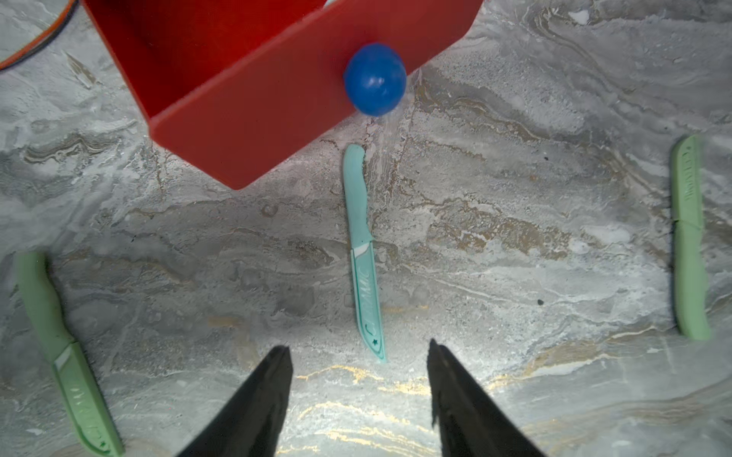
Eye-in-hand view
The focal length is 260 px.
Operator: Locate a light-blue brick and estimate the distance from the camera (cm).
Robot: Not visible
